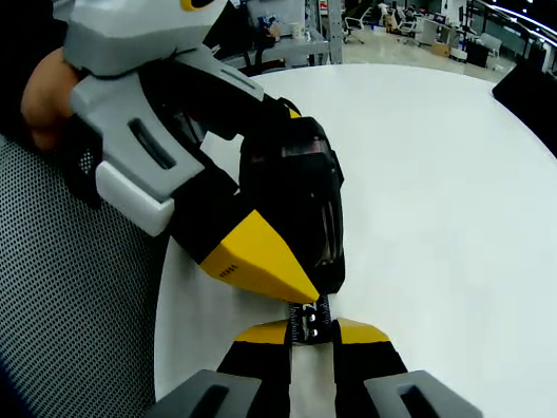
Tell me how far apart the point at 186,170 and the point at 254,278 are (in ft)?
0.15

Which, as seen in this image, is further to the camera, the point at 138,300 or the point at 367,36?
the point at 367,36

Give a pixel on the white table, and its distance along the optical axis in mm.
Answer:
(455, 210), 142 mm

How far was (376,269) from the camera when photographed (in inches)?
5.19

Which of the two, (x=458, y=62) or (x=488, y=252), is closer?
(x=488, y=252)

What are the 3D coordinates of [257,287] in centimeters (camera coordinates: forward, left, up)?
(8.5, 0.9, -3.1)

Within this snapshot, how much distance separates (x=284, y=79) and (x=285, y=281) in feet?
1.23

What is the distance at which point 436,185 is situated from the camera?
0.529 feet

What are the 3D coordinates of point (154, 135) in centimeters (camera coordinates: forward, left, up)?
(7.1, 4.6, 2.7)

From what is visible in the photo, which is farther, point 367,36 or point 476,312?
point 367,36

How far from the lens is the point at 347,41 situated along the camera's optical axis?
2.96 m

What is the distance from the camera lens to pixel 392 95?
268mm

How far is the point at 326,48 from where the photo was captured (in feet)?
2.32

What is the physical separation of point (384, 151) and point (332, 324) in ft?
0.55

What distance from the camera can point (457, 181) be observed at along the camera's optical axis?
159mm

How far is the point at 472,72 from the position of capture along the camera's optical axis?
81.90 inches

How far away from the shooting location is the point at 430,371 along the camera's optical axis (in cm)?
8.3

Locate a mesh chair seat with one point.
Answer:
(54,305)

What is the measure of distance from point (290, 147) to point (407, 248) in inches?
4.26
